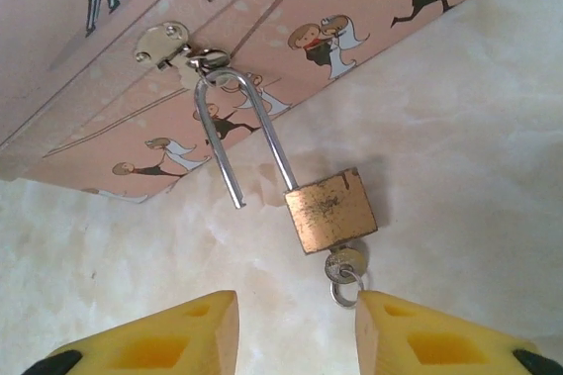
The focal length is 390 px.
Input: If this photo were mirrored left-to-right, would the silver shackle at [210, 80] then appear to the left of the padlock at [330, 209]?
Output: no
Input: Which way, left or right in the image, would the padlock at [330, 209] be shoved if the silver shackle at [210, 80] were pushed straight into it?
Output: right
Input: If a banner gradually covered the image from the bottom up, which of the padlock at [330, 209] or the silver shackle at [210, 80] would be hidden first?
Output: the padlock
